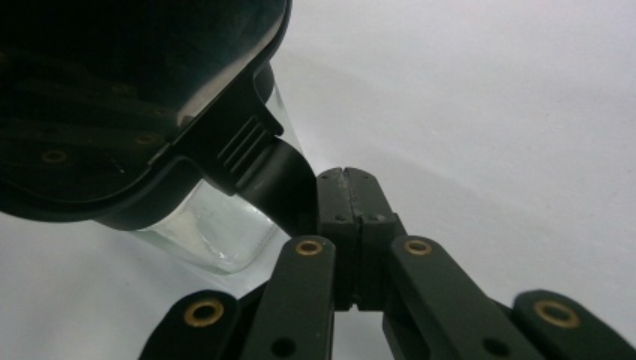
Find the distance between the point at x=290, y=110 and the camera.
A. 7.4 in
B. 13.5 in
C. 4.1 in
A.
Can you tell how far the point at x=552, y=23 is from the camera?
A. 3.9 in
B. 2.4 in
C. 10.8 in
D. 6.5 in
D.
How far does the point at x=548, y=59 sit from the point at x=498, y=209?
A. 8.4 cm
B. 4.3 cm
A.
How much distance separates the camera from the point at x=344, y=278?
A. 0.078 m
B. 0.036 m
A.
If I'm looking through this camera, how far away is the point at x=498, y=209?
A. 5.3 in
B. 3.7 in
A.
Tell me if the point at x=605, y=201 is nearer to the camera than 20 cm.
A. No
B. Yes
B.
